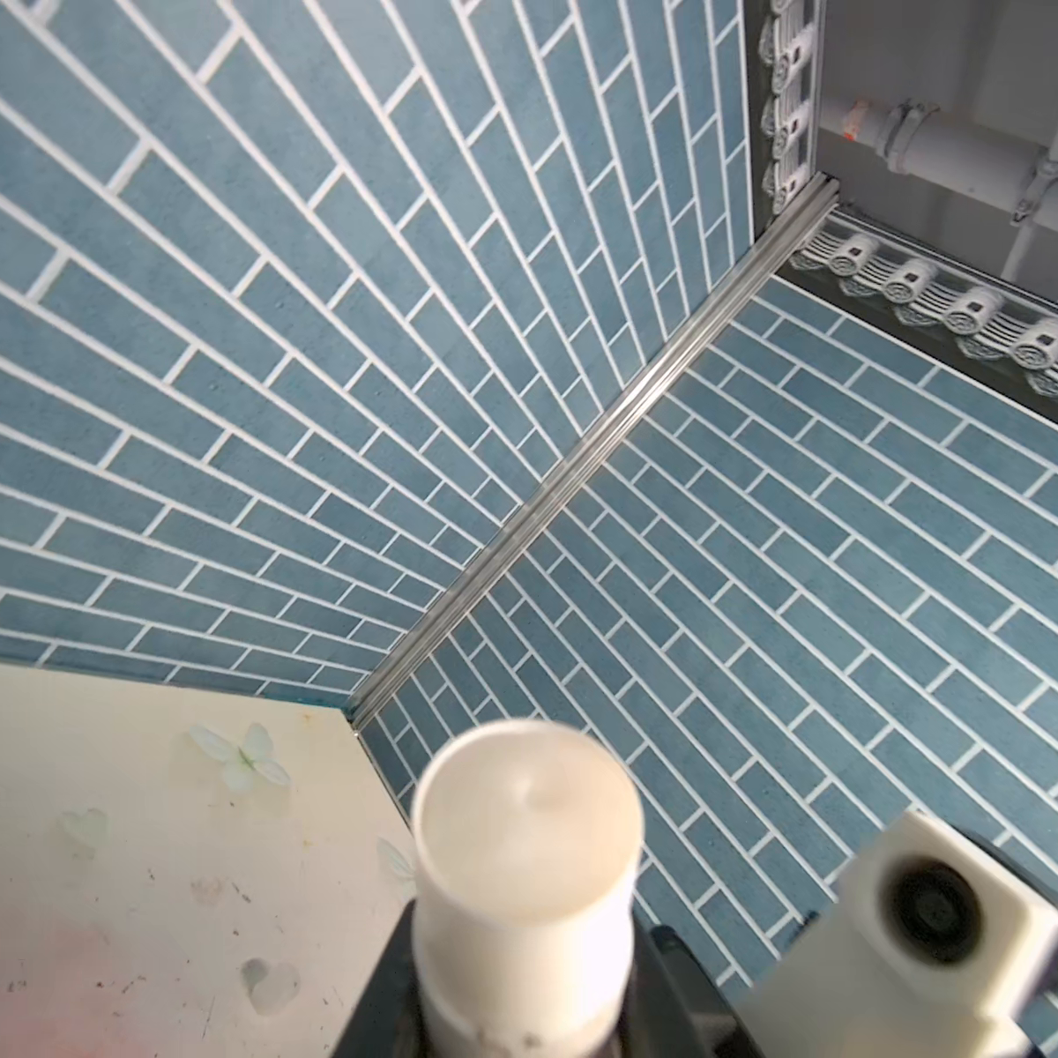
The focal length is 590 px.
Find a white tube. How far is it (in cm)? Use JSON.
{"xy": [526, 806], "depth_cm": 5.8}
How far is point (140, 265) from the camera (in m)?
0.397
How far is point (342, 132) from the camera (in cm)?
41.8
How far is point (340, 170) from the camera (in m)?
0.433
